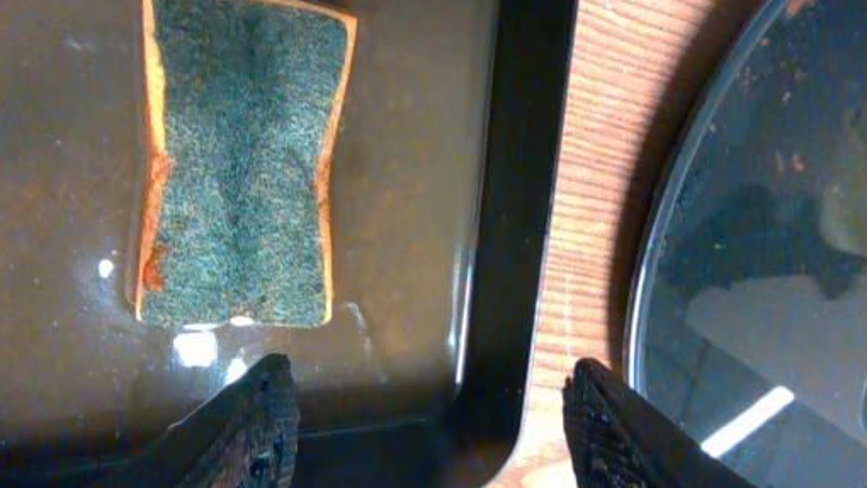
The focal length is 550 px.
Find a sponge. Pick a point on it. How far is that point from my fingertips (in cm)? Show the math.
Where the fingertips would meet: pixel (424, 385), depth ≈ 9.5 cm
Sponge: pixel (247, 46), depth ≈ 14.0 cm
Ahead = object depth - fingertip depth = 14.0 - 9.5 = 4.5 cm
Right of the fingertips ≈ -4.5 cm
Down from the fingertips ≈ -7.0 cm
Total distance = √(ahead² + right² + down²) = √(4.5² + (-4.5)² + (-7.0)²) = 9.5 cm
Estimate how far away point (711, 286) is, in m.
0.237
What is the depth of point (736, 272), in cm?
24.0
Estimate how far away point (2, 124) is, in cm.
14.6
